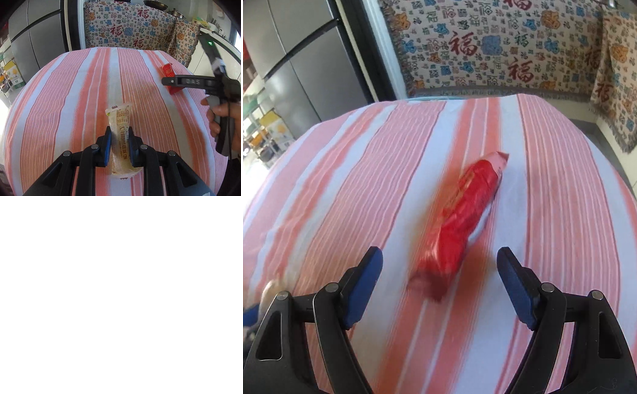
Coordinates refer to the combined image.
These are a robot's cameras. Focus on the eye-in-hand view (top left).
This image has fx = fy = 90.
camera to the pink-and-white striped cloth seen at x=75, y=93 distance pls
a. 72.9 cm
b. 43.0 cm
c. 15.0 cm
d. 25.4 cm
c.

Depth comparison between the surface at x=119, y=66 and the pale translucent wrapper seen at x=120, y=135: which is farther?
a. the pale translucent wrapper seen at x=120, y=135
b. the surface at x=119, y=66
b.

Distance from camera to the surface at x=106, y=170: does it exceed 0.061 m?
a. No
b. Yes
b.

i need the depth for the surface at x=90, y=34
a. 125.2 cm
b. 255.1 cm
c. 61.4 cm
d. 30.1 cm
c.

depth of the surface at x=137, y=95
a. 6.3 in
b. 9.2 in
a.

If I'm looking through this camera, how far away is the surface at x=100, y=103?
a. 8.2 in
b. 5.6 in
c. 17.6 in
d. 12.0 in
b.

